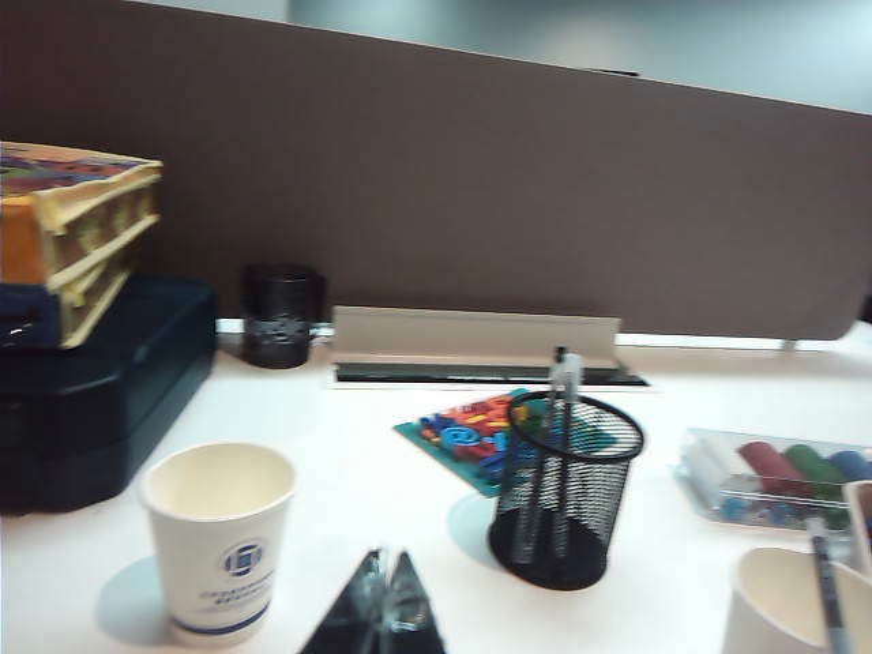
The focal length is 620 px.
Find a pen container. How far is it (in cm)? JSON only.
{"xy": [547, 523], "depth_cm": 39.0}
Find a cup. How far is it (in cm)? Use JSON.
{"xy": [215, 497], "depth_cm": 34.5}
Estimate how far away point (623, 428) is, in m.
0.417
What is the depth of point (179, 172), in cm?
65.4
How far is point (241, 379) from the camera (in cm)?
63.2
